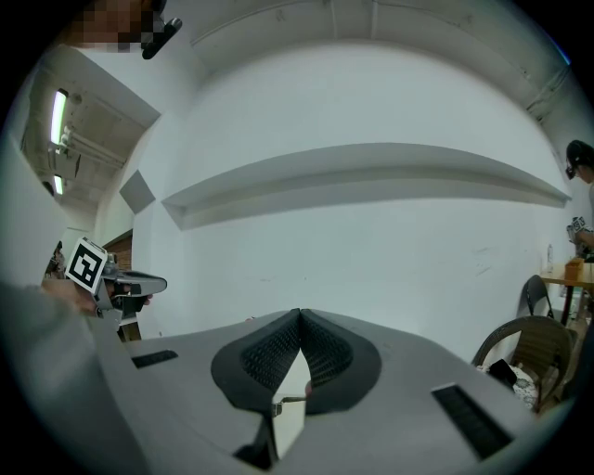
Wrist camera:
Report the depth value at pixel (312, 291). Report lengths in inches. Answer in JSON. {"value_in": 21}
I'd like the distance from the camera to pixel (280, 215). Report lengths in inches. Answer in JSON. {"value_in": 24}
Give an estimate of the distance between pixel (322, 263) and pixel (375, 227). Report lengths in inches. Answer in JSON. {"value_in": 10}
